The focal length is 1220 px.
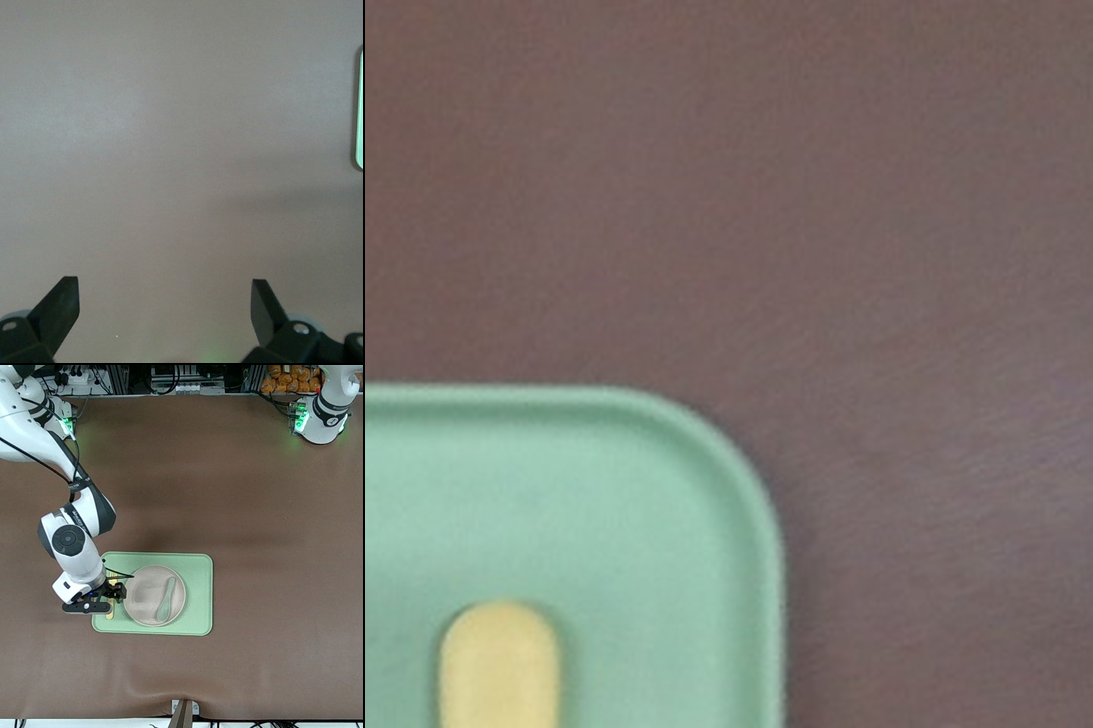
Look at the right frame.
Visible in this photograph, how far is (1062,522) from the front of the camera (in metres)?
0.246

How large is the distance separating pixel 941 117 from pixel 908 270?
1.29 inches

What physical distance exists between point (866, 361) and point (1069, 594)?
0.061m

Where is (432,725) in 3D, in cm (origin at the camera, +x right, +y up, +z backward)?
(-5.6, -6.9, -22.2)

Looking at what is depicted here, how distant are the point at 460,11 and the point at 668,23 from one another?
0.139ft

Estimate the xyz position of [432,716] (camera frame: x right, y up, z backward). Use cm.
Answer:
(-5.7, -6.7, -22.2)

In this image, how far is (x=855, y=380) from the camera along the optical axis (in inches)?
9.71

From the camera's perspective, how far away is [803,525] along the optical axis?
0.240m

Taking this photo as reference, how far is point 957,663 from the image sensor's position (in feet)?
0.784

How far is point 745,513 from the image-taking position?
0.750 ft

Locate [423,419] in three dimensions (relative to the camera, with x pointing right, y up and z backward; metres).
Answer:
(-0.060, -0.011, -0.232)

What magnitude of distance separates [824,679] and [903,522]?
35 mm

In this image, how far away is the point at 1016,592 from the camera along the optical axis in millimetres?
243

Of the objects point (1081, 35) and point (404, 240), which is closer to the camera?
point (404, 240)

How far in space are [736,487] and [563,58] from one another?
9.5 cm

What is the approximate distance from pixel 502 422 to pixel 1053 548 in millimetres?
112

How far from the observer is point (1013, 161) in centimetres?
25.8

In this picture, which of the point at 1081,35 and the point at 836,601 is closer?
the point at 836,601

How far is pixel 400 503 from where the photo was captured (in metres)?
0.229

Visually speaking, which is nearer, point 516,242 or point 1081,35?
point 516,242

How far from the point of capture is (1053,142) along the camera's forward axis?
0.260 m
